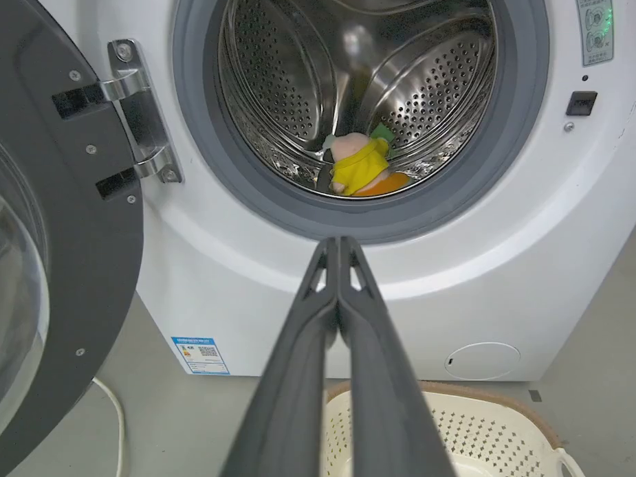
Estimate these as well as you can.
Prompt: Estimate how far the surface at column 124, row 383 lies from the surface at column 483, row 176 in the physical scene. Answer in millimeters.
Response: 714 millimeters

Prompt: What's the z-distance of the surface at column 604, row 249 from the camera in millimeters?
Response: 351 millimeters

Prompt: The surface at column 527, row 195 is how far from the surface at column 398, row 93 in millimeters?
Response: 384 millimeters

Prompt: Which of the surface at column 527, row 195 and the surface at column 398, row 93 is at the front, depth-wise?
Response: The surface at column 527, row 195

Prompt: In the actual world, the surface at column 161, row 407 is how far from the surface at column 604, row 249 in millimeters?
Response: 719 millimeters

